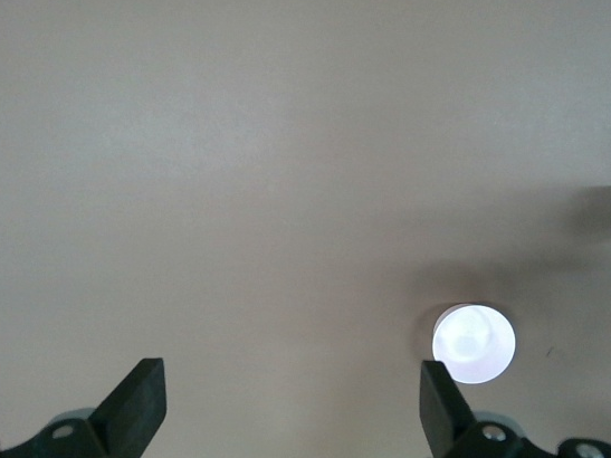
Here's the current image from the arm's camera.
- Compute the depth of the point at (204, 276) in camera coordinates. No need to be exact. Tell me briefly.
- Looks like 67 cm.
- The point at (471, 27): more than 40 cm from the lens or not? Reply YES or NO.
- YES
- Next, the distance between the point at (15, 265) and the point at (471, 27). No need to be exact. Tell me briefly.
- roughly 77 cm
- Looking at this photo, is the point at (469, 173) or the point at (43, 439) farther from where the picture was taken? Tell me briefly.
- The point at (469, 173) is more distant.
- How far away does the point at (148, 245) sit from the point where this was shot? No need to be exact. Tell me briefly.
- Close to 67 cm.
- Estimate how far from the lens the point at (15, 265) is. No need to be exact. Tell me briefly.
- 68 cm, roughly.
